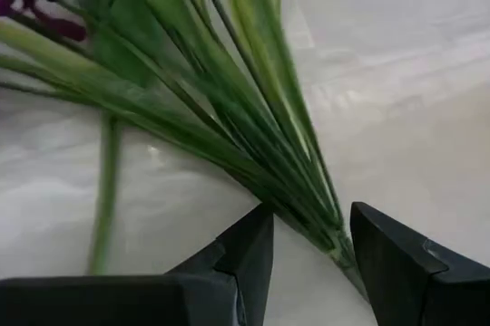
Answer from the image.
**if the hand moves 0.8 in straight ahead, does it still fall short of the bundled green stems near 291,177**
no

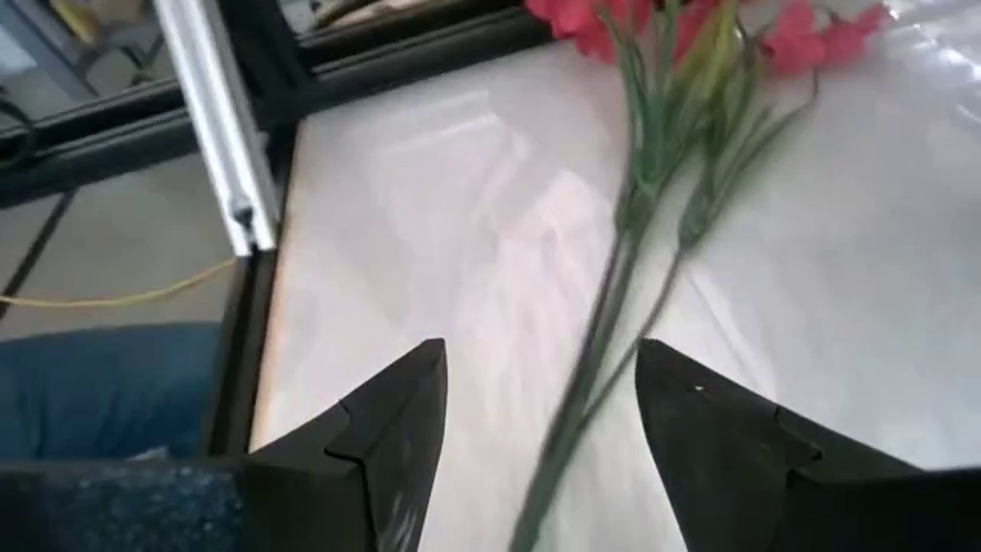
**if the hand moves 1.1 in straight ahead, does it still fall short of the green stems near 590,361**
yes

